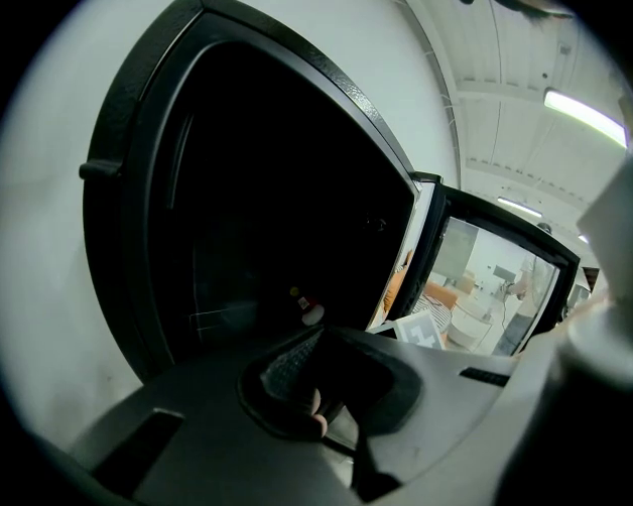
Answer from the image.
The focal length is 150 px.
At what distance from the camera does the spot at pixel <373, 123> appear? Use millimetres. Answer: 110
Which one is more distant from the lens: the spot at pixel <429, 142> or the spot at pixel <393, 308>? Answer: spot at pixel <429, 142>
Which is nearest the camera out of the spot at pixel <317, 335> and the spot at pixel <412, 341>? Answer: spot at pixel <317, 335>
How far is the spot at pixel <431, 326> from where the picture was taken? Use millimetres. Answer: 149
